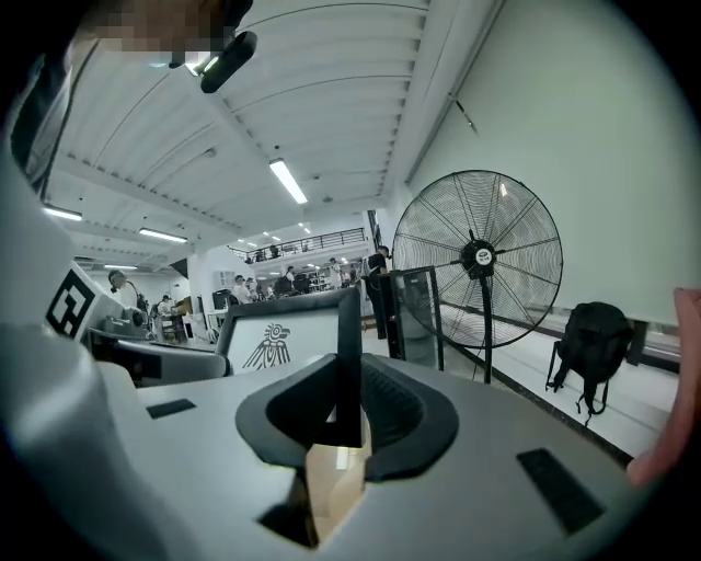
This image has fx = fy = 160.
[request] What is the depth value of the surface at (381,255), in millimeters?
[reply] Roughly 2606 millimeters.
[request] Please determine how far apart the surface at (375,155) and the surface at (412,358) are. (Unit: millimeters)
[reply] Roughly 2766 millimeters.
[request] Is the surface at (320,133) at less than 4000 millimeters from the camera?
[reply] Yes.
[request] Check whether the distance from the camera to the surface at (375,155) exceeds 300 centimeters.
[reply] No.
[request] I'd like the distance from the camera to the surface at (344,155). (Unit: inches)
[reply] Roughly 83.6 inches.
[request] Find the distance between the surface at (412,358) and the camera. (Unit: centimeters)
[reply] Roughly 140.2 centimeters.
